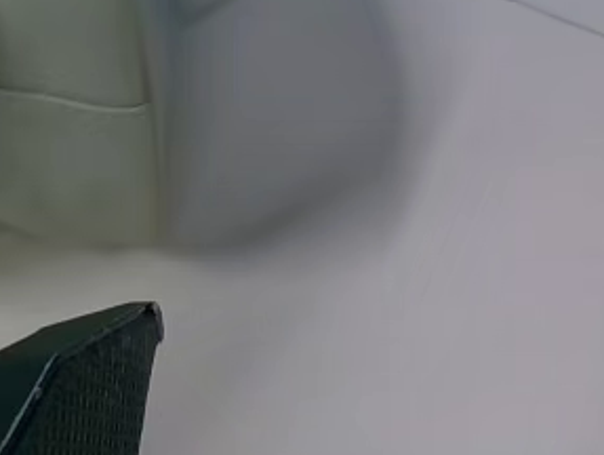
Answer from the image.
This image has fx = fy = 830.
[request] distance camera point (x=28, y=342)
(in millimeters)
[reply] 87 millimeters.
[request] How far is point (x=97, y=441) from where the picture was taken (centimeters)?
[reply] 8.3 centimeters.
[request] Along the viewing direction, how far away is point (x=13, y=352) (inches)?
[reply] 3.2 inches.
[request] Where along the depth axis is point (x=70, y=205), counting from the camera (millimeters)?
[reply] 246 millimeters.
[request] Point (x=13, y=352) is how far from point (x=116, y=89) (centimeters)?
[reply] 14.8 centimeters.
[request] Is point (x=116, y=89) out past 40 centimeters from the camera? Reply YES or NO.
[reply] NO.
